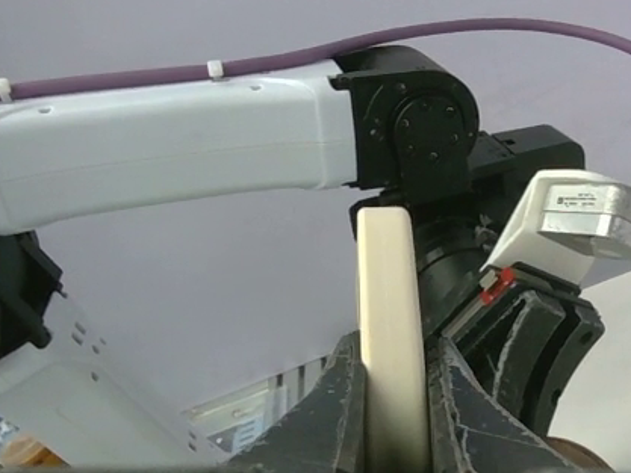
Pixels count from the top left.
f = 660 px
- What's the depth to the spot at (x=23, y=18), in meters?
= 0.599
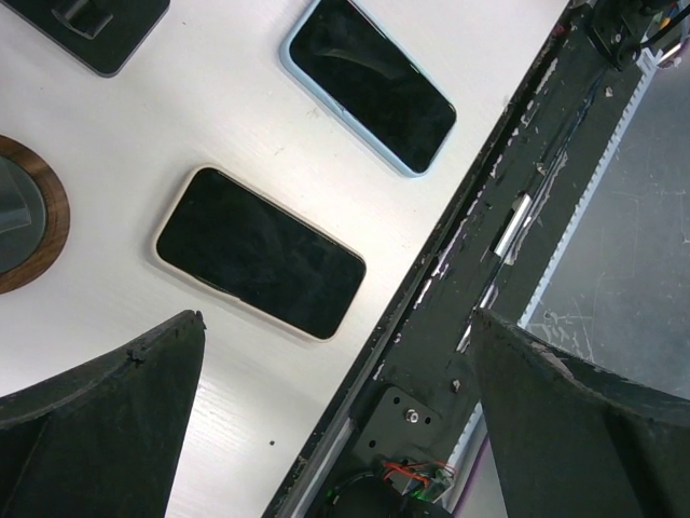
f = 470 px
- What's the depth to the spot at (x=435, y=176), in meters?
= 0.403
